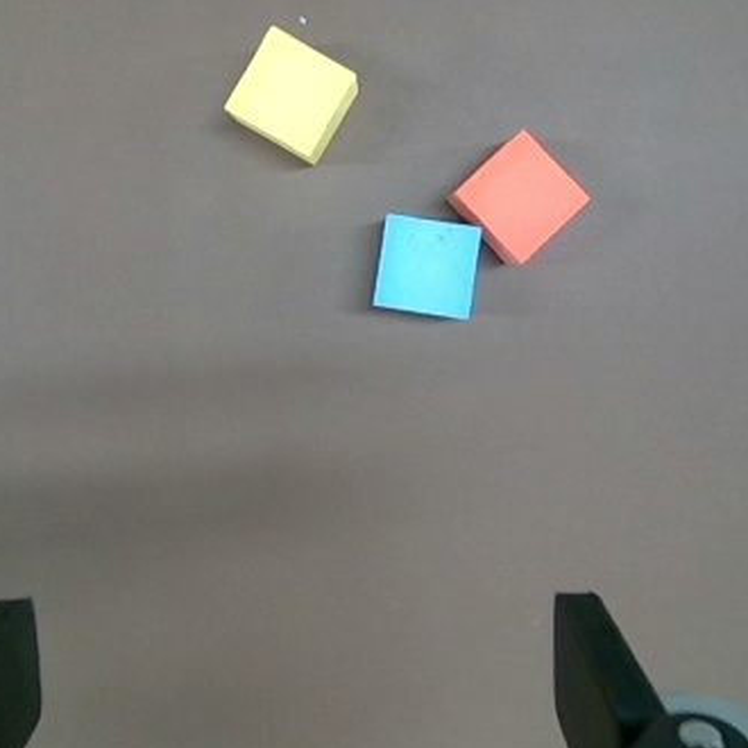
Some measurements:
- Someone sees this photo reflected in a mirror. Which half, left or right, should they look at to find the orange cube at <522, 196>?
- Left
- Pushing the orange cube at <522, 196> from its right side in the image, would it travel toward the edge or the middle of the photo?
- The middle
